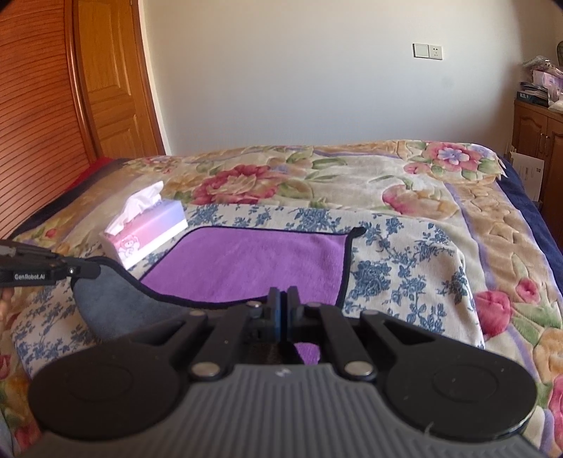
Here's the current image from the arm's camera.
**What distance is the spot at 73,316 from the camera at? Use a full sentence.**
The estimated depth of the spot at 73,316 from the camera is 28.1 centimeters.

**Could you work out the distance between the spot at 237,76 and the spot at 305,112? Use a full sentence.**
The spot at 237,76 and the spot at 305,112 sit about 50.6 centimeters from each other.

**What distance separates the spot at 237,76 from the camera? Use a full sentence.**
The depth of the spot at 237,76 is 144.9 centimeters.

**Tell me how far into the scene the spot at 305,112 sits, measured from the camera. Use a full sentence.**
The z-distance from the camera to the spot at 305,112 is 146.5 centimeters.

**Please determine whether the spot at 293,66 is closer to the camera than the spot at 360,163. (Y/N)**
N

**Please tell me the depth of the spot at 250,248 as seen from the camera. Use a full sentence.**
In this image, the depth of the spot at 250,248 is roughly 38.1 centimeters.

**I'd like to know the distance between the spot at 293,66 and the spot at 73,316. Use a full sentence.**
The distance of the spot at 293,66 from the spot at 73,316 is about 155.8 centimeters.

**Depth reading at the spot at 135,248? Use a full sentence.**
Relative to the camera, the spot at 135,248 sits at a depth of 38.1 centimeters.

